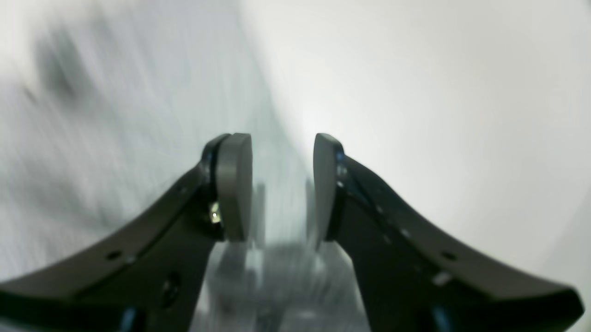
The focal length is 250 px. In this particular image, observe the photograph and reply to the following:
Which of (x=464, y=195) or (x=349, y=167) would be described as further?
(x=464, y=195)

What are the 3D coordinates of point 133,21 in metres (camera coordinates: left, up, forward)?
(0.125, 0.111, 0.192)

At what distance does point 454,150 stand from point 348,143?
0.257 ft

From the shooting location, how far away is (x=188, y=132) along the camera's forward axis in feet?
0.62

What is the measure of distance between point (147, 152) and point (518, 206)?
276 millimetres

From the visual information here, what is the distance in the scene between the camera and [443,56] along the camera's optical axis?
0.19 meters

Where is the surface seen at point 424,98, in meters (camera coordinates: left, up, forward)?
(-0.095, 0.050, 0.188)

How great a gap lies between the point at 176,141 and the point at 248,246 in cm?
9.4

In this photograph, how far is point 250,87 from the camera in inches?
7.45

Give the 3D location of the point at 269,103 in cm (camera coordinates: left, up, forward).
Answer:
(2.0, 4.7, 18.9)

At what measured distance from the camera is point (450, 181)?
0.606 ft

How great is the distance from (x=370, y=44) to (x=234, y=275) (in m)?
0.20

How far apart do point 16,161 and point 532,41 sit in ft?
1.31

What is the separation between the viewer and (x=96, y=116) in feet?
0.62

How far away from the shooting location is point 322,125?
187 mm

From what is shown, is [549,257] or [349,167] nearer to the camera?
[349,167]

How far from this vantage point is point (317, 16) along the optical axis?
0.19 meters

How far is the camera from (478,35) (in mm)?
190

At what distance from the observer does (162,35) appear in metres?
0.19

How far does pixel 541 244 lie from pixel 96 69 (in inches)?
14.02
